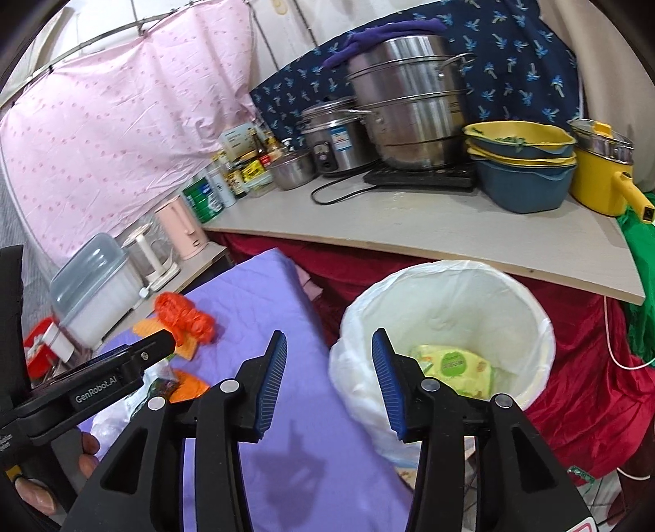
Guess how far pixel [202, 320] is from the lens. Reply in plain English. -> The depth is 394 mm.
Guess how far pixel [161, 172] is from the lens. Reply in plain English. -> The depth is 889 mm.
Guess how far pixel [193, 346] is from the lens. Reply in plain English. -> The depth is 409 mm.
